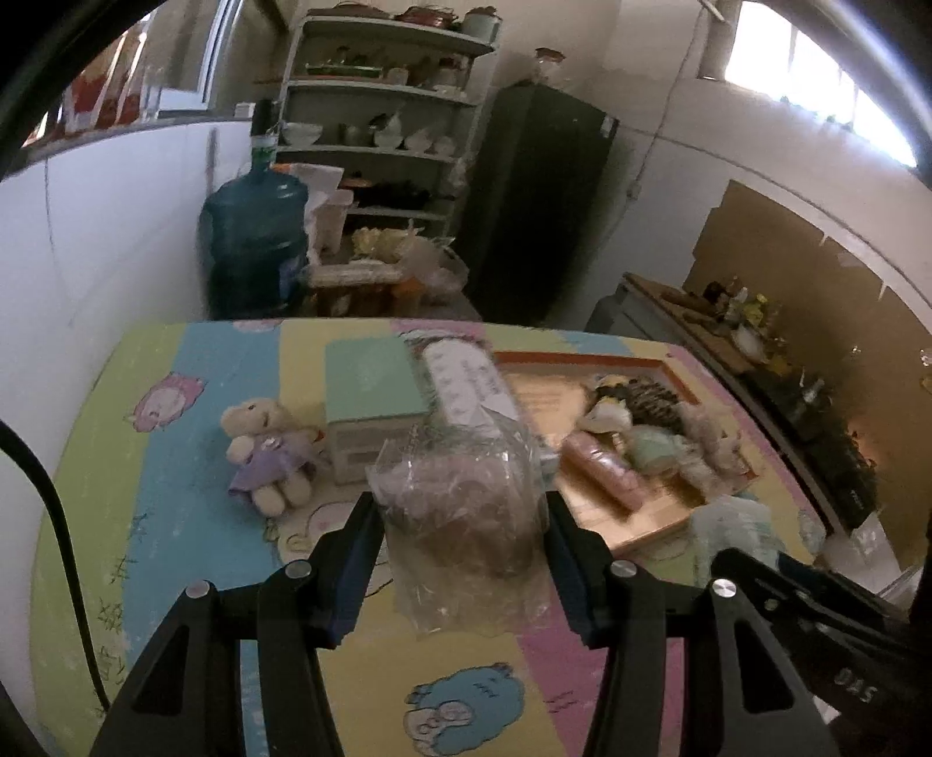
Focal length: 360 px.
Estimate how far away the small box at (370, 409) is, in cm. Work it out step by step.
True size ≈ 6.4 cm
Endpoints: (326, 413), (427, 405)
Size in the image = sqrt((427 - 326)^2 + (413 - 405)^2) = 101 px
Distance from the camera = focal length * true size / size in the image = 360 * 6.4 / 101 = 22.8 cm
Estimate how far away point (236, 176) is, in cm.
78.2
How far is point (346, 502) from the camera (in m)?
0.238
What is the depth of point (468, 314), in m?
1.082
